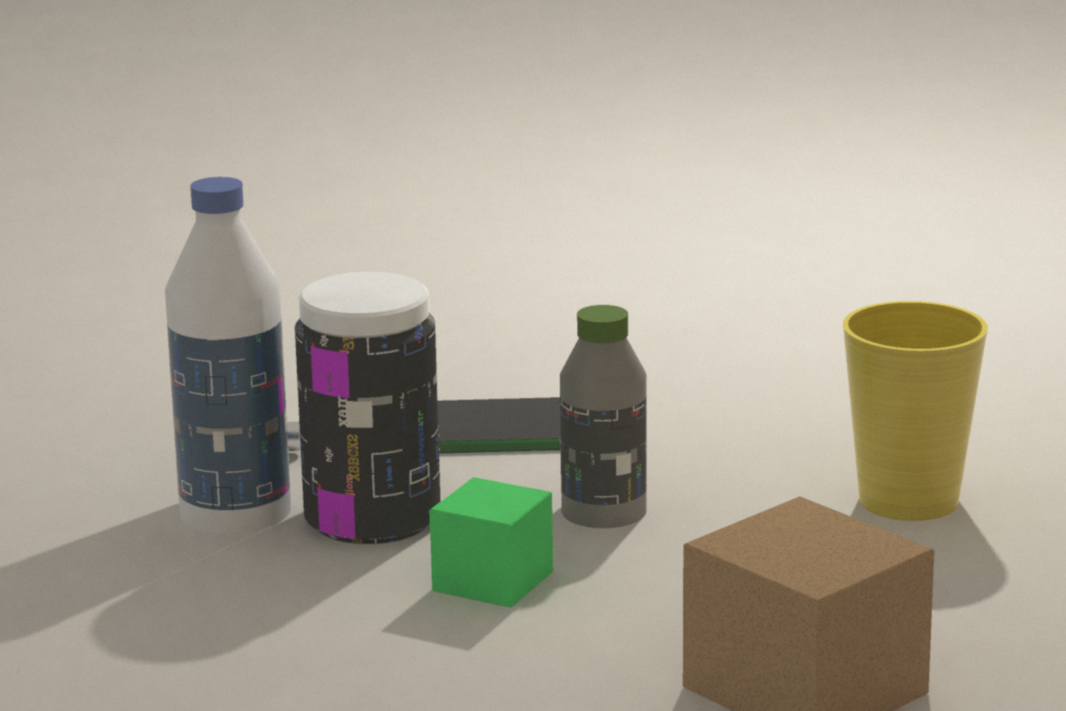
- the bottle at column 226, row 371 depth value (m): 1.61
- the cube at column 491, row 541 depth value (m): 1.54
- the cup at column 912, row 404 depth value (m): 1.61
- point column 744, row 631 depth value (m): 1.41
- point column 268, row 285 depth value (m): 1.61
